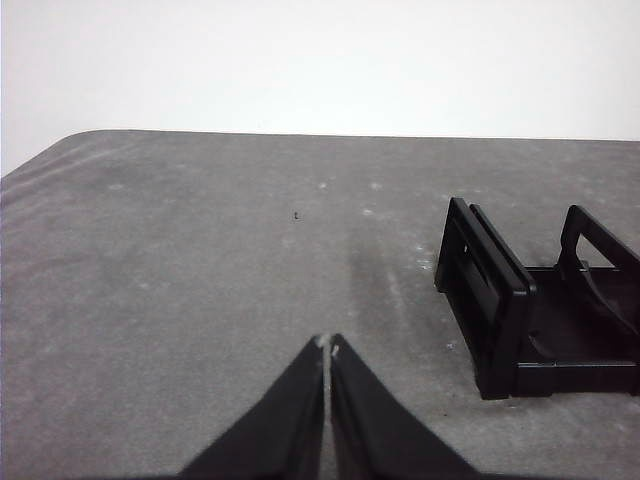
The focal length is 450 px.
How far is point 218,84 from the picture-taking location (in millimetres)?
680

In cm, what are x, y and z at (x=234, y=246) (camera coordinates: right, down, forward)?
(-8.6, 0.6, 41.9)

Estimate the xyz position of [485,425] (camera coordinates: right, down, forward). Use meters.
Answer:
(0.089, 0.104, 0.256)

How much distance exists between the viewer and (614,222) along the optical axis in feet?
1.59

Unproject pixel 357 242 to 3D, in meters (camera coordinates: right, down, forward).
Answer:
(0.029, 0.002, 0.432)

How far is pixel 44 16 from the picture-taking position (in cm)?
63.0

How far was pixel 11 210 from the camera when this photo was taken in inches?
18.58

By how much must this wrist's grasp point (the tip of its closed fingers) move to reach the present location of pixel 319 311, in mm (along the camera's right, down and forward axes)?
(-7, 24, 217)

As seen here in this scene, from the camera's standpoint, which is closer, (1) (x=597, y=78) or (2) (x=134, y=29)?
(2) (x=134, y=29)

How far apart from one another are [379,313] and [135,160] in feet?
1.40

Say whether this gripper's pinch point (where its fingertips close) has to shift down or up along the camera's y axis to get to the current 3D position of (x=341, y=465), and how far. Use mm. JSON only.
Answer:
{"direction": "down", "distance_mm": 23}

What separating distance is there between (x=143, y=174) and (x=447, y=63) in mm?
455

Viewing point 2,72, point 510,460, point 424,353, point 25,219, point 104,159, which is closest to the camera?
point 510,460

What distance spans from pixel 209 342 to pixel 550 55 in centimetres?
64.1

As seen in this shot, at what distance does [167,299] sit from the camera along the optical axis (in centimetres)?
34.9

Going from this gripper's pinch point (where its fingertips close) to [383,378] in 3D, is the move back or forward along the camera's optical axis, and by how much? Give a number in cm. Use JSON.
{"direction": "forward", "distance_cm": 16.1}

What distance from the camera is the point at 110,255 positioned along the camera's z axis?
0.40 m

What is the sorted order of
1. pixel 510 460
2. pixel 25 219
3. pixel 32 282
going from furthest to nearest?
pixel 25 219 → pixel 32 282 → pixel 510 460

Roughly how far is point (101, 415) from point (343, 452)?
0.21 meters

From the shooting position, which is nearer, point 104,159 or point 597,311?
point 597,311

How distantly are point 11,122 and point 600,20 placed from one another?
2.906ft

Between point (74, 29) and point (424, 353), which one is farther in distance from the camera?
point (74, 29)

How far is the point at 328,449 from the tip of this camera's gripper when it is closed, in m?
0.14

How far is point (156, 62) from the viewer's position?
663 mm

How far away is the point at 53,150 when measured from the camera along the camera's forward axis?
2.068ft

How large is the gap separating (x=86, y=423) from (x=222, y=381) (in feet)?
0.25

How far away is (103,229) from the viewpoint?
44.2 cm
